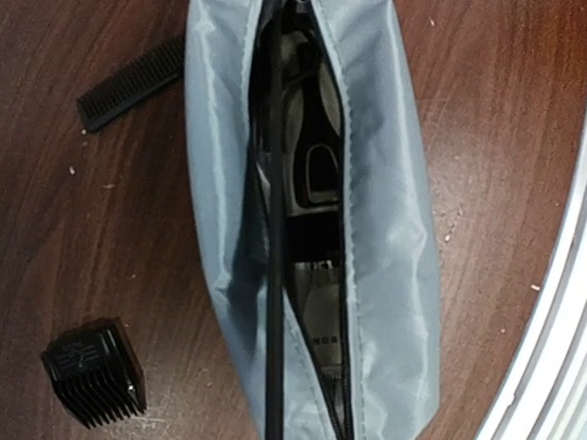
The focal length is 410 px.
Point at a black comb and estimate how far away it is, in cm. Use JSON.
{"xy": [137, 80], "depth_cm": 19.6}
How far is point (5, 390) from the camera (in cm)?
21.0
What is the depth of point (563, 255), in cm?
20.7
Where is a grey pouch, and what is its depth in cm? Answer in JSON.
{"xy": [361, 298], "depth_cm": 11.9}
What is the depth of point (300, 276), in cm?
12.2
